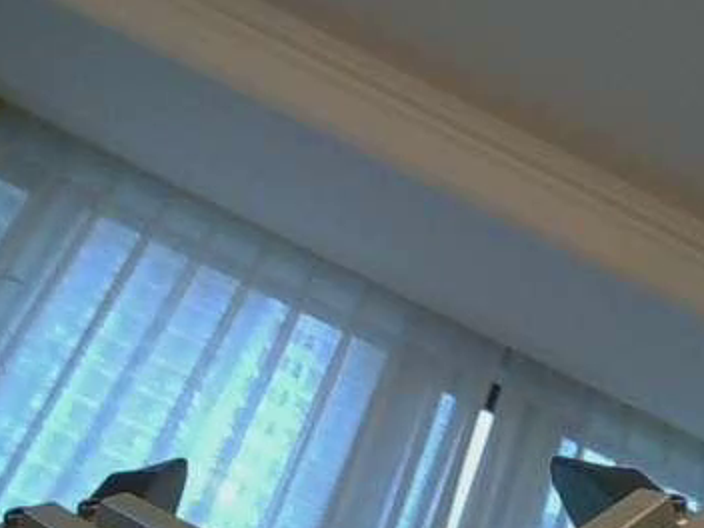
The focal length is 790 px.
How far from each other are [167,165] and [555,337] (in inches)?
51.82

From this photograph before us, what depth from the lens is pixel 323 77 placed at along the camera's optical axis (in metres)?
1.999

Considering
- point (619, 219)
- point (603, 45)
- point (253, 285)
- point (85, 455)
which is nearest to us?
point (603, 45)

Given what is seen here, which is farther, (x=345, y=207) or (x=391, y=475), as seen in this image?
(x=391, y=475)

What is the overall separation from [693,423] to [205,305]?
5.427ft

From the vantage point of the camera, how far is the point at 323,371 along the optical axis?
2.673m

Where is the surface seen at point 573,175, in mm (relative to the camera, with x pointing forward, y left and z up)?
(2044, -565, 226)

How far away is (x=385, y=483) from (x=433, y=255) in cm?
81.0

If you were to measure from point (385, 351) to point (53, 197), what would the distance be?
126.1 centimetres

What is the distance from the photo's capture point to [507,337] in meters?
2.560

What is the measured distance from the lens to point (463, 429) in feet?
8.968

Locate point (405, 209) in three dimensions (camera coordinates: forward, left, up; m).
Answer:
(2.143, -0.141, 0.146)

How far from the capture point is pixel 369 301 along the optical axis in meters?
2.820

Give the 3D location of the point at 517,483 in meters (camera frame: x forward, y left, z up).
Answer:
(2.727, -0.572, -0.763)

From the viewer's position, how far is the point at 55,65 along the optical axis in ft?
7.196

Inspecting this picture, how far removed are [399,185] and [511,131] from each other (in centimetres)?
31.6

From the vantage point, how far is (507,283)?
2275mm

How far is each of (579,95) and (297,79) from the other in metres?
0.683

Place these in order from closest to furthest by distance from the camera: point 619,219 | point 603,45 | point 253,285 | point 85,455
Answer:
point 603,45
point 619,219
point 85,455
point 253,285

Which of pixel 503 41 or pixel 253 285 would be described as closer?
pixel 503 41

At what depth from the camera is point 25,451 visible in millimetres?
2329

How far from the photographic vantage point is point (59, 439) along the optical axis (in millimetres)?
2365

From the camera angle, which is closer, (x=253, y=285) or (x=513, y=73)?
(x=513, y=73)
